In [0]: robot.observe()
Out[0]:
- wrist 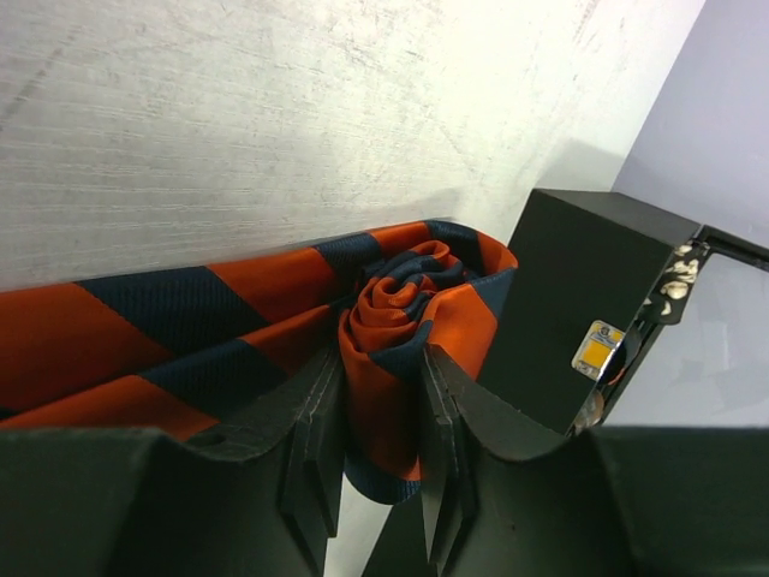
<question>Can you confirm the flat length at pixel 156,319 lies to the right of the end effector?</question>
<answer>No.</answer>
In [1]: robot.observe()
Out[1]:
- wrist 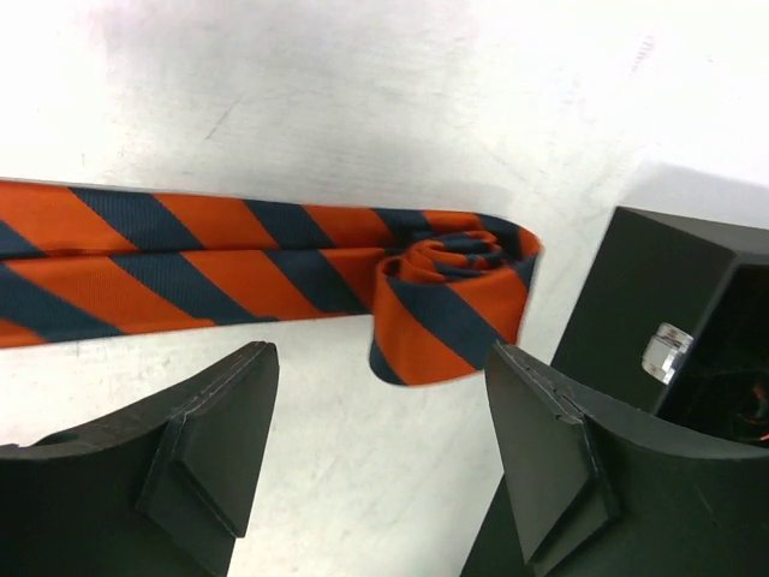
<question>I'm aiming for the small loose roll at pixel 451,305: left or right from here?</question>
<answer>Right.</answer>
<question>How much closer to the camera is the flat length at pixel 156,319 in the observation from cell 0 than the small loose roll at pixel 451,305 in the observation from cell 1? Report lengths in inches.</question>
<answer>3.5 inches.</answer>
